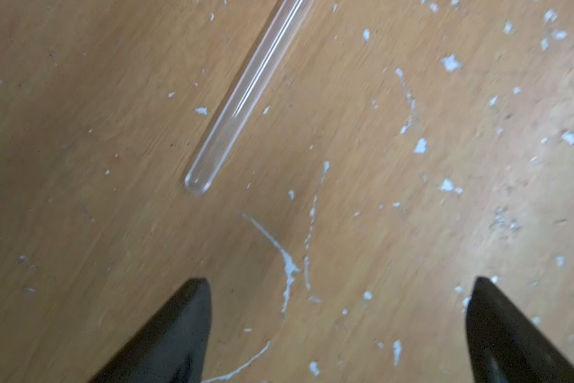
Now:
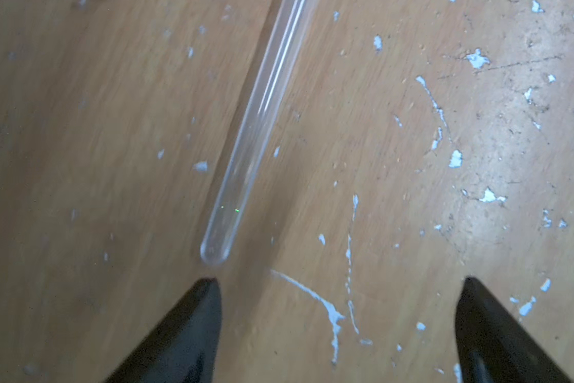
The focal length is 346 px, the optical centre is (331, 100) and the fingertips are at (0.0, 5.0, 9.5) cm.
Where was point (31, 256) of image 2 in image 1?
[48, 160]
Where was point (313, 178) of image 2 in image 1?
[293, 139]
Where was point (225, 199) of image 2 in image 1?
[215, 143]
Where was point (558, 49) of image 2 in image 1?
[525, 66]
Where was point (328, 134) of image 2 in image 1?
[312, 104]
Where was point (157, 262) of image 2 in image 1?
[148, 185]
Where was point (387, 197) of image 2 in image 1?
[354, 168]
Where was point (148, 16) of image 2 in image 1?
out of view
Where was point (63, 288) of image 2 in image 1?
[67, 193]
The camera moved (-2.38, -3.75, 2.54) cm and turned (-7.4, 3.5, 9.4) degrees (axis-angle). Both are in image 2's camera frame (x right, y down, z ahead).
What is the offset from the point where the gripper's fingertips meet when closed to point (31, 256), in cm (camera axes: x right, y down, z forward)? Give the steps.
Match in image 1: (48, 160)
Lens distortion: small
Without the rotation = (48, 160) rotated by (7.4, -3.5, -9.4) degrees = (29, 165)
Disparity in y = 165 − 256 = -91 px
Pixels from centre = 165 − 100 = 65 px
Depth = (focal length × move down − pixels from centre × move ahead) ÷ disparity = (346 × (-3.75) − 65 × 2.54) ÷ (-91) = (-1297.5 − 165.1) ÷ (-91) = -1462.6 ÷ (-91) = 16.1 cm
Right of the camera ≈ -14.1 cm
Down from the camera ≈ 6.8 cm
From the fingertips = (right, down, depth) − fingertips = (-14.1, 6.8, 16.1) − (0.0, 5.0, 9.5) = (-14.1, 1.8, 6.6) cm
Between the fingers? no
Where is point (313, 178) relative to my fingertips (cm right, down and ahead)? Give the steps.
Match in image 1: (293, 139)
Lens distortion: small
Without the rotation = (293, 139) rotated by (7.4, -3.5, -9.4) degrees = (275, 102)
Disparity in y = 102 − 178 = -76 px
Pixels from centre = 102 − 100 = 2 px
Depth = (focal length × move down − pixels from centre × move ahead) ÷ disparity = (346 × (-3.75) − 2 × 2.54) ÷ (-76) = (-1297.5 − 5.08) ÷ (-76) = -1302.58 ÷ (-76) = 17.1 cm
Right of the camera ≈ -0.9 cm
Down from the camera ≈ 3.6 cm
From the fingertips = (right, down, depth) − fingertips = (-0.9, 3.6, 17.1) − (0.0, 5.0, 9.5) = (-0.9, -1.4, 7.6) cm
Between the fingers? no
